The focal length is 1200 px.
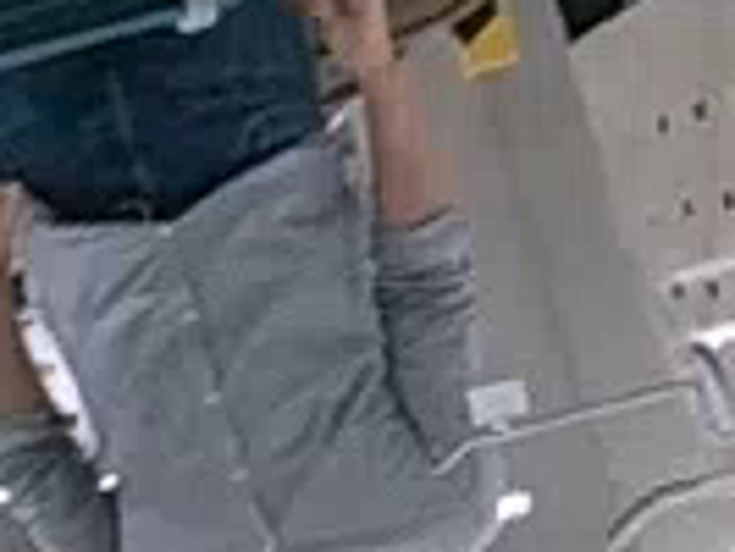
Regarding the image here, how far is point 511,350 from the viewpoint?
2581 millimetres

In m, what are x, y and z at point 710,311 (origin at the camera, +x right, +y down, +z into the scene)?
(0.117, 0.013, 0.409)

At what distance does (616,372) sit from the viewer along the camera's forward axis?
7.324 feet

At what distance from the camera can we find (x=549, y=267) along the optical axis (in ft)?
7.652

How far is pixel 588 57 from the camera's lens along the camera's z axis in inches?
17.34

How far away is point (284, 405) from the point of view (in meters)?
1.213

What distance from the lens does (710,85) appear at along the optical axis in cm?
35.8

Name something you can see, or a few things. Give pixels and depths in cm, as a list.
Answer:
- person (273, 328): 120.5 cm

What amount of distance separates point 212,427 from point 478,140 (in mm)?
1403

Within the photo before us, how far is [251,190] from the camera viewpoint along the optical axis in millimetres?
1187

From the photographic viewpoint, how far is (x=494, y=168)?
2.490 metres

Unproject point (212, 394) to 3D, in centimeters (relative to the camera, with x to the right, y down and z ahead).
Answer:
(-15.7, 12.2, 121.5)
